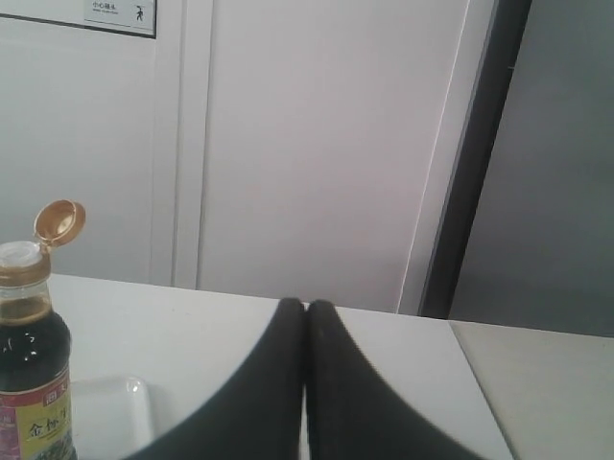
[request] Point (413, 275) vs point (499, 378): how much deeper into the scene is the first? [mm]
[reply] About 568 mm
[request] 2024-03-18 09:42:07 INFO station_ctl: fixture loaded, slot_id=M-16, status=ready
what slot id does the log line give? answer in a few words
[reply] M-16
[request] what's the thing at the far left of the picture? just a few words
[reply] a bottle of dark liquid
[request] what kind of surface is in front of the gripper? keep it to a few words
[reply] a plain white tabletop
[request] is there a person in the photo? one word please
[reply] no
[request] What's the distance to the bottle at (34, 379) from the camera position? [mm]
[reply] About 364 mm
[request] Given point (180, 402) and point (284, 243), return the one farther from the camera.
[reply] Point (284, 243)
